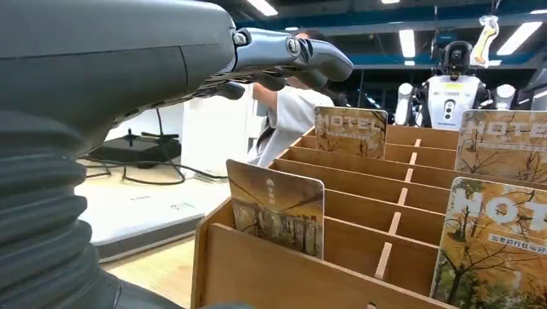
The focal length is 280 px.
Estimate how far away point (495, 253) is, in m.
0.101
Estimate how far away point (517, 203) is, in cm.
9.5
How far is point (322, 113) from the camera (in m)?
0.185
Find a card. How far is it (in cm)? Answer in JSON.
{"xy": [350, 128], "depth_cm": 18.0}
